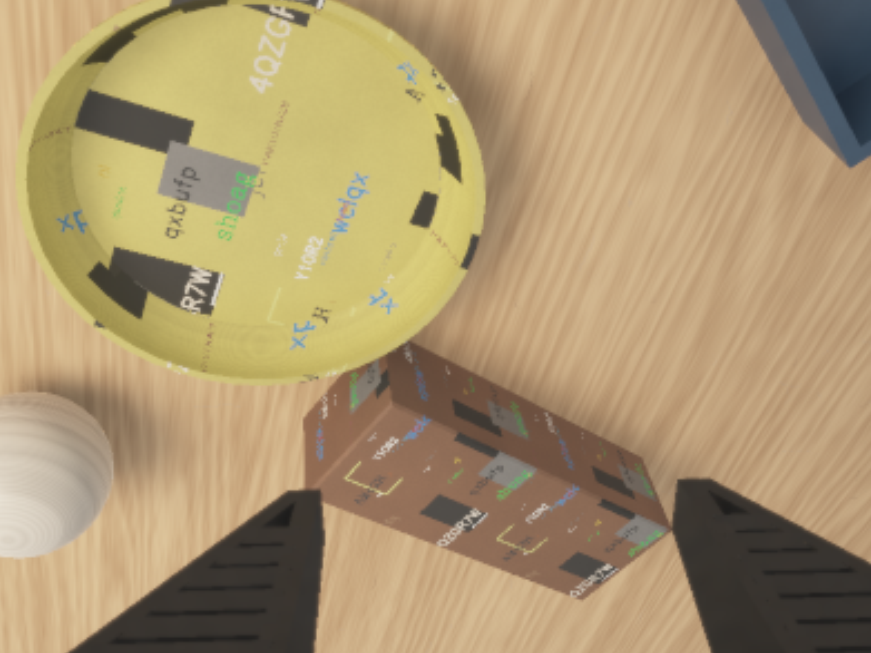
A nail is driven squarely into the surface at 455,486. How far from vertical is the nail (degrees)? 0
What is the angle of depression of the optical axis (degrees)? 50
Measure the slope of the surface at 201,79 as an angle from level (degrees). 0
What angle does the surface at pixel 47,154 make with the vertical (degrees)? 27
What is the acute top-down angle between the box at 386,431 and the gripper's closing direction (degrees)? 38
